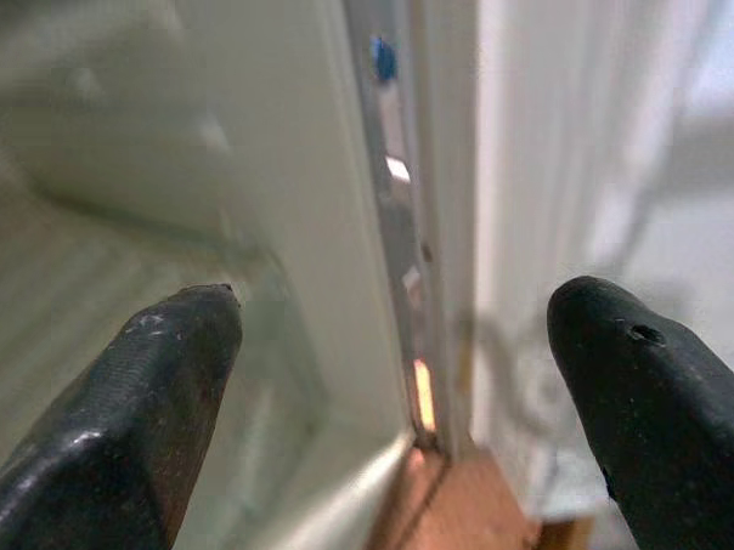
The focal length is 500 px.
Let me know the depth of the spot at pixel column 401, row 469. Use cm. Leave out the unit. 46.8
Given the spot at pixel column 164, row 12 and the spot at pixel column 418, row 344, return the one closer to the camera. spot at pixel column 164, row 12
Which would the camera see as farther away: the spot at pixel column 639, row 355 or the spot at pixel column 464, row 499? spot at pixel column 464, row 499
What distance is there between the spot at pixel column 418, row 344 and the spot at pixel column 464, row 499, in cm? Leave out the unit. 20.9
